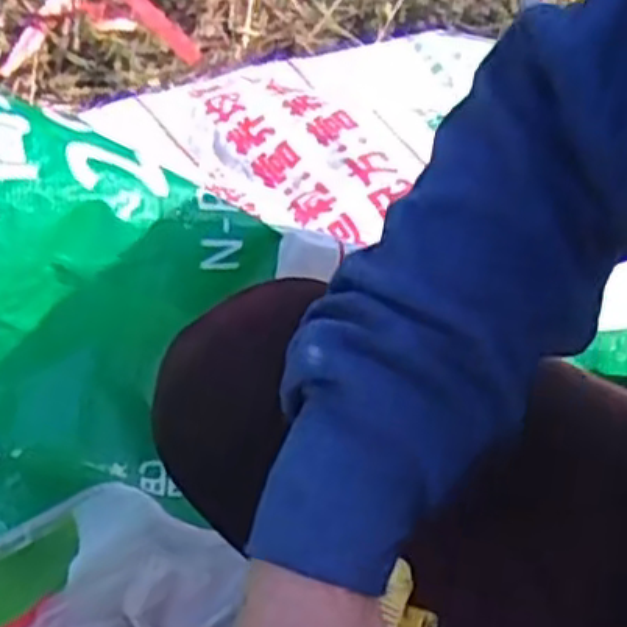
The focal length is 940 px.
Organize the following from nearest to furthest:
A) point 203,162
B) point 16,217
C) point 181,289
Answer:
point 16,217, point 181,289, point 203,162

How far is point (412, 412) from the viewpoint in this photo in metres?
0.30

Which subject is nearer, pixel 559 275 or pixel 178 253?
pixel 559 275

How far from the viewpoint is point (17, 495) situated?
0.53 meters

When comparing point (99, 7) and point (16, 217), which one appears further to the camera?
point (99, 7)

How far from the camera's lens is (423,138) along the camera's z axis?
1.926ft

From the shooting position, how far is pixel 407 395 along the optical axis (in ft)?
0.99

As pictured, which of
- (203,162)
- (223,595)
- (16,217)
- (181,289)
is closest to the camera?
(16,217)

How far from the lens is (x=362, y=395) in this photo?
297 millimetres

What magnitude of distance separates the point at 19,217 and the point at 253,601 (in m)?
0.21

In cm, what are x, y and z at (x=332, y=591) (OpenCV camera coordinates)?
(0.6, 8.7, 28.7)

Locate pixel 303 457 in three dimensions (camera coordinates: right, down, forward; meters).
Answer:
(-0.003, 0.047, 0.302)

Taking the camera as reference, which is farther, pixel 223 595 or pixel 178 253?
pixel 223 595

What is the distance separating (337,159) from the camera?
22.83 inches

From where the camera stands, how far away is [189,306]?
476 mm

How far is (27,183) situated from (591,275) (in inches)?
9.56

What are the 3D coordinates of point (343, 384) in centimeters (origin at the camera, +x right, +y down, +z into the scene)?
(1.0, 2.3, 29.9)

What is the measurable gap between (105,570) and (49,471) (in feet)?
0.29

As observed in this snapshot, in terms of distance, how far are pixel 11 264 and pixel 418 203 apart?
0.20 metres

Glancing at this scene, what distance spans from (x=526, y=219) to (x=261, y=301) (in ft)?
0.49

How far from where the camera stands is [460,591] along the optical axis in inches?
16.04

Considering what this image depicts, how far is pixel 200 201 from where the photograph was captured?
0.45 m

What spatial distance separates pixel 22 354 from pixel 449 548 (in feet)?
0.76
